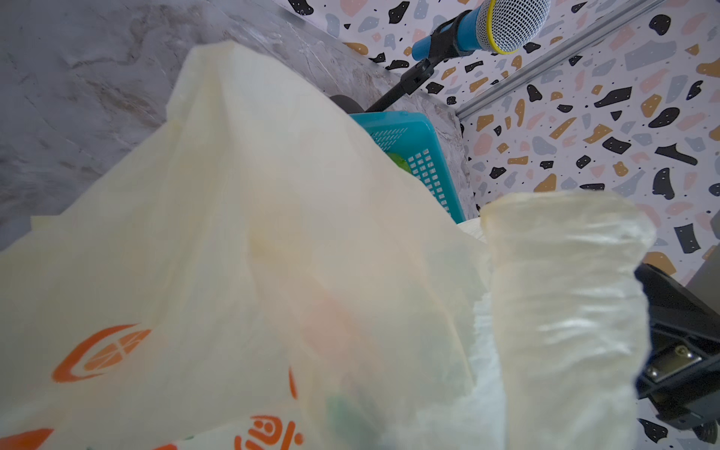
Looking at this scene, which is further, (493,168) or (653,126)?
(493,168)

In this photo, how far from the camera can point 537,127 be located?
0.665m

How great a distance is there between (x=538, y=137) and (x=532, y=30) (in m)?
0.555

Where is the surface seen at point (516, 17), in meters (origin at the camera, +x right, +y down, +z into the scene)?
(0.137, -0.175, 0.215)

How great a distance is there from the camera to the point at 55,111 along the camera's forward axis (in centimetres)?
20.8

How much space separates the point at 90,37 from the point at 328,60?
29.9 cm

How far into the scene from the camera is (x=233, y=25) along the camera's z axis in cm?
32.6

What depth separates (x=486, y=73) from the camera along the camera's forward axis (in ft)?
2.146

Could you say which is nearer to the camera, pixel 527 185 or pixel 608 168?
pixel 608 168

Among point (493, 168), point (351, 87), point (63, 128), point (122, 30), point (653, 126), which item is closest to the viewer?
point (63, 128)

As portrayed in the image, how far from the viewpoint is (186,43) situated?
11.21 inches

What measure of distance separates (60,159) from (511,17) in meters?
0.391

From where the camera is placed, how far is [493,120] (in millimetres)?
737

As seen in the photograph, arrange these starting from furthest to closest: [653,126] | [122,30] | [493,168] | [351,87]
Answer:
[493,168]
[653,126]
[351,87]
[122,30]

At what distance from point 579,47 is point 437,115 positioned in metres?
0.337

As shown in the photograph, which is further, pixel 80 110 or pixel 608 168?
pixel 608 168

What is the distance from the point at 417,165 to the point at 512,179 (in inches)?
17.43

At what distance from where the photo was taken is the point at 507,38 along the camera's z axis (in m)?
0.224

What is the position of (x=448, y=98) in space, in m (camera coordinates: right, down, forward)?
(0.266, -0.370, 0.726)

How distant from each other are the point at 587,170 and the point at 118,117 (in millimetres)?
861

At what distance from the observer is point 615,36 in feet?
1.828

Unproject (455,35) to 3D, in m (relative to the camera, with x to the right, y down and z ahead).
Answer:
(0.105, -0.198, 0.266)

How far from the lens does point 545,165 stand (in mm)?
657
